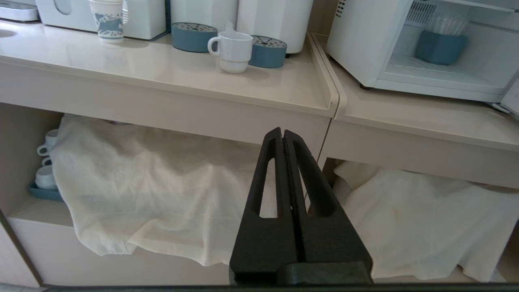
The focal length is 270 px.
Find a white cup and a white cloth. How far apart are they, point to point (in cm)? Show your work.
White cup: at (235, 48), depth: about 54.3 cm
White cloth: at (154, 183), depth: about 75.6 cm
Offset in the image plane: about 39.4 cm
Depth offset = 75.6 - 54.3 = 21.3 cm
Total distance = sqrt(offset in the image plane^2 + depth offset^2) = sqrt(39.4^2 + 21.3^2) = 44.8 cm
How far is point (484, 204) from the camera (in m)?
0.71
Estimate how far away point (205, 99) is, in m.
0.50
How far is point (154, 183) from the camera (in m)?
0.76
